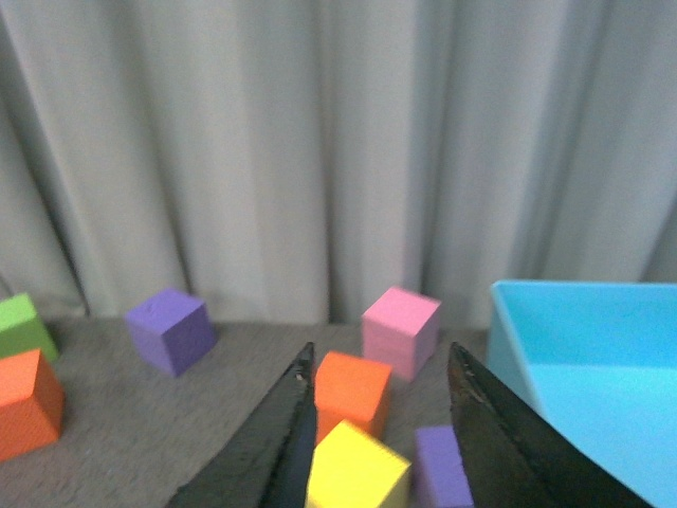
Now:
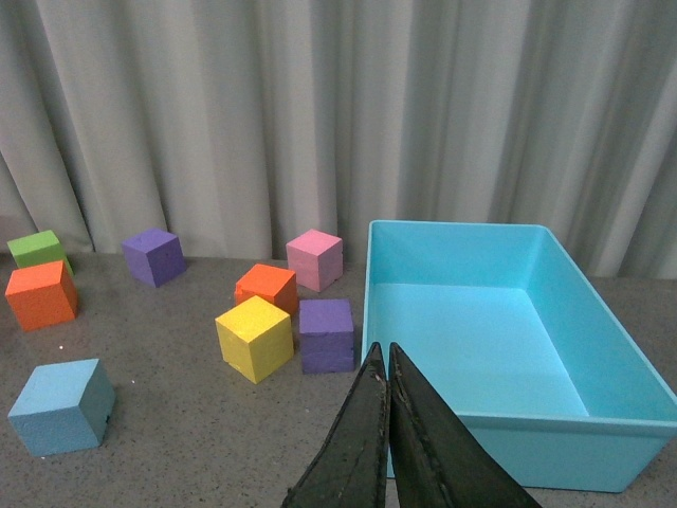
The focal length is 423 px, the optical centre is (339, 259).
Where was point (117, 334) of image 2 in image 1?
[123, 472]
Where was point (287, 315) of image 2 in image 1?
[408, 470]
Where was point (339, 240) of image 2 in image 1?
[435, 307]
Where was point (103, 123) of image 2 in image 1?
[95, 147]
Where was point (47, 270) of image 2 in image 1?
[15, 370]
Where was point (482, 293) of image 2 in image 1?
[646, 379]
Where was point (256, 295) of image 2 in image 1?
[344, 421]
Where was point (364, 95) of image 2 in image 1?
[471, 99]
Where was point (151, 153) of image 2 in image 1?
[165, 186]
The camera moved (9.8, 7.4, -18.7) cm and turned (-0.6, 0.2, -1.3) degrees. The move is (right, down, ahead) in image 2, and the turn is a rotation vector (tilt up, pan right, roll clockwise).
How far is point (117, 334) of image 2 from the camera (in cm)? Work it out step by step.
Same point in image 1: (123, 472)
Lens distortion: small
With the camera's turn undone = (123, 472) rotated by (0.6, -0.2, 1.3) degrees = (118, 462)
Disparity in y = 462 - 334 = 128 px
Pixels from centre = 462 - 259 = 203 px
Depth = (focal length × move down - pixels from centre × move ahead) / disparity = (423 × 7.4 - 203 × (-18.7)) / 128 = (3130.2 - (-3796.1)) / 128 = 6926.3 / 128 = 54.1 cm
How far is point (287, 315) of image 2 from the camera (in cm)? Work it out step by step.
Same point in image 1: (408, 470)
Lens distortion: small
With the camera's turn undone = (408, 470) rotated by (0.6, -0.2, 1.3) degrees = (401, 466)
Disparity in y = 466 - 315 = 151 px
Pixels from centre = 466 - 259 = 207 px
Depth = (focal length × move down - pixels from centre × move ahead) / disparity = (423 × 7.4 - 207 × (-18.7)) / 151 = (3130.2 - (-3870.9)) / 151 = 7001.1 / 151 = 46.4 cm
